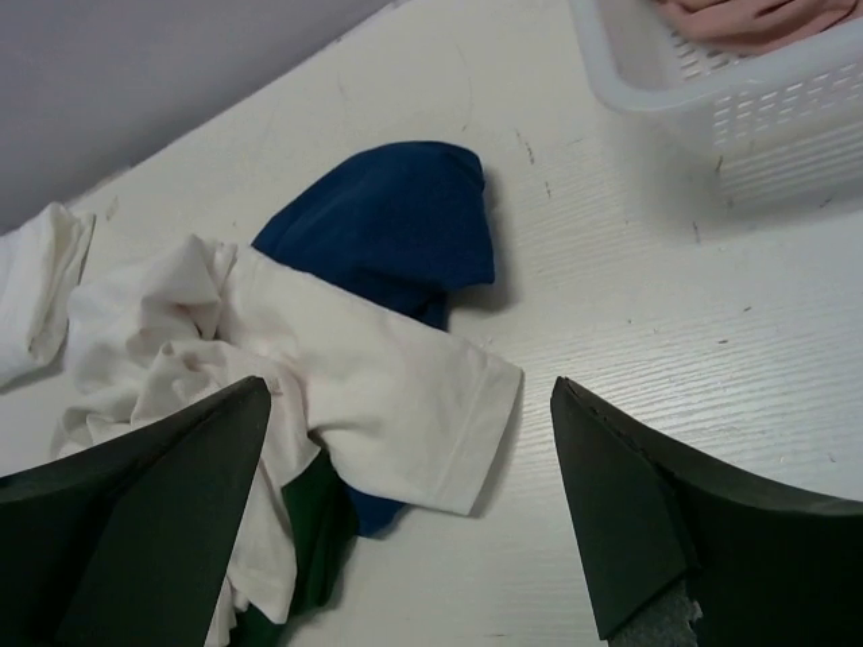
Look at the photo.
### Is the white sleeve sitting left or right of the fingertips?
left

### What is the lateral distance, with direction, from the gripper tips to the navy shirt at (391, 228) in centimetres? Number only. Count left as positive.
2.2

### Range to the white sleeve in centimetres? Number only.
33.2

